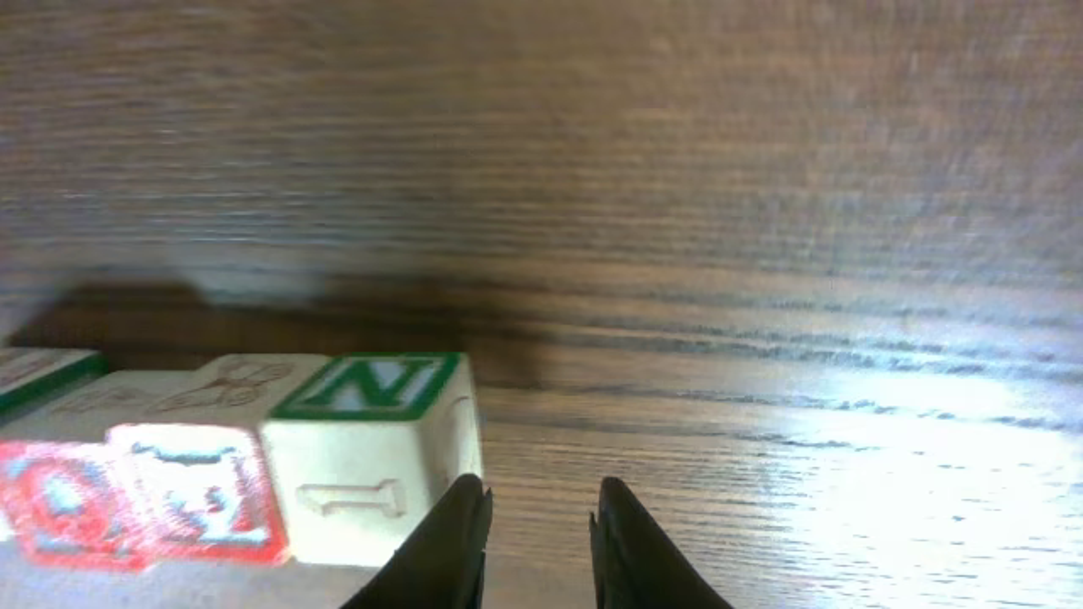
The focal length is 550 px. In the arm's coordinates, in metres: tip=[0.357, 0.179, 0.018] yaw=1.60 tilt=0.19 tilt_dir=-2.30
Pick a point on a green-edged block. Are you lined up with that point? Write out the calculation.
Green-edged block: at (374, 386)
Going straight down, the gripper lands at: (553, 426)
Error right in the image ≈ -0.033 m
Error up in the image ≈ 0.015 m
Image right, in the arm's axes = (cos(yaw), sin(yaw)) = (cos(1.60), sin(1.60)) = (-0.029, 1.000)
Image up, in the arm's axes = (-sin(yaw), cos(yaw)) = (-1.000, -0.029)
Move = error right × image right + error up × image up = -0.033 × (-0.029, 1.000) + 0.015 × (-1.000, -0.029) = (-0.014, -0.033) m
Target = tip + move = (0.357, 0.179) + (-0.014, -0.033) = (0.343, 0.146) m
Distance to move = √((-0.014)² + (-0.033)²) = 0.036 m
Lined up (within 0.02 m)? 0.036 ≥ 0.02, so no
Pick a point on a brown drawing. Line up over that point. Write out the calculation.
Brown drawing: at (234, 389)
Going straight down, the gripper lands at: (553, 426)
Error right in the image ≈ -0.062 m
Error up in the image ≈ 0.013 m
Image right, in the arm's axes = (cos(yaw), sin(yaw)) = (cos(1.60), sin(1.60)) = (-0.029, 1.000)
Image up, in the arm's axes = (-sin(yaw), cos(yaw)) = (-1.000, -0.029)
Move = error right × image right + error up × image up = -0.062 × (-0.029, 1.000) + 0.013 × (-1.000, -0.029) = (-0.011, -0.062) m
Target = tip + move = (0.357, 0.179) + (-0.011, -0.062) = (0.346, 0.117) m
Distance to move = √((-0.011)² + (-0.062)²) = 0.063 m
Lined up before the move (within 0.02 m)? 0.063 ≥ 0.02, so no
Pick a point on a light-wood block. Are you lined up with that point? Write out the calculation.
Light-wood block: at (369, 437)
Going straight down, the gripper lands at: (553, 426)
Error right in the image ≈ -0.028 m
Error up in the image ≈ 0.013 m
Image right, in the arm's axes = (cos(yaw), sin(yaw)) = (cos(1.60), sin(1.60)) = (-0.029, 1.000)
Image up, in the arm's axes = (-sin(yaw), cos(yaw)) = (-1.000, -0.029)
Move = error right × image right + error up × image up = -0.028 × (-0.029, 1.000) + 0.013 × (-1.000, -0.029) = (-0.012, -0.028) m
Target = tip + move = (0.357, 0.179) + (-0.012, -0.028) = (0.345, 0.151) m
Distance to move = √((-0.012)² + (-0.028)²) = 0.030 m
Lined up (within 0.02 m)? 0.030 ≥ 0.02, so no
